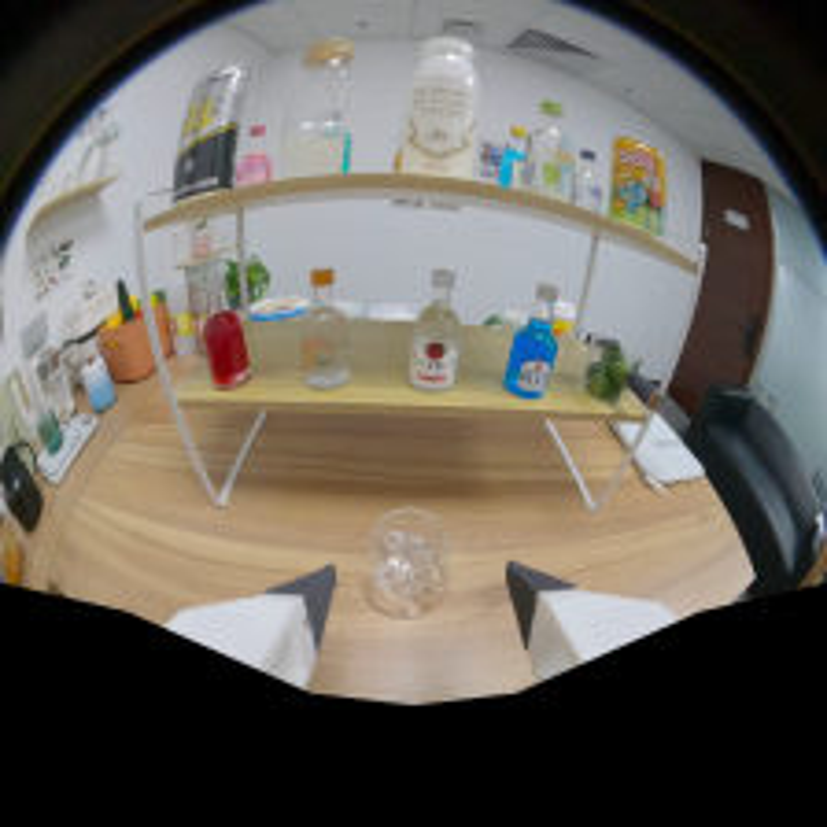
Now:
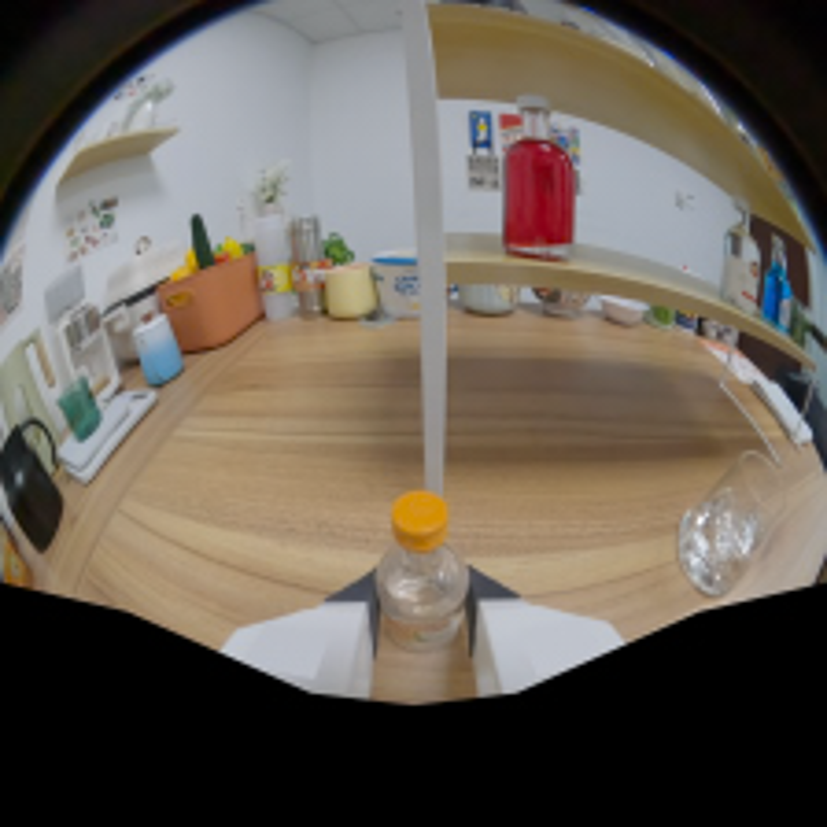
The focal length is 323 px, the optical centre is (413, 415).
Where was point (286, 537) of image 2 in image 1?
[152, 519]
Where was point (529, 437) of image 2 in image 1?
[293, 470]
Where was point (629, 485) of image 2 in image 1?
[346, 512]
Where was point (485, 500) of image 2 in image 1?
[245, 509]
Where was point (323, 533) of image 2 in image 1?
[167, 518]
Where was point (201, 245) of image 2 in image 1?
[124, 304]
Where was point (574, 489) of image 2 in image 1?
[301, 509]
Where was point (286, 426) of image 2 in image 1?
[164, 453]
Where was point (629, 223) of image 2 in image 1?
[555, 239]
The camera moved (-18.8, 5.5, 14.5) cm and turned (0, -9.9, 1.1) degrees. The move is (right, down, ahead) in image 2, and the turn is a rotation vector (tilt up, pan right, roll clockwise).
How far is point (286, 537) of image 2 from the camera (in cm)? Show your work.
Same point in image 1: (152, 519)
Lens distortion: too large to triangulate
Depth by eye ~ 20.0 cm
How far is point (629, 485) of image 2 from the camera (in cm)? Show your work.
Same point in image 1: (346, 512)
Lens distortion: too large to triangulate
Depth by eye ~ 21.6 cm
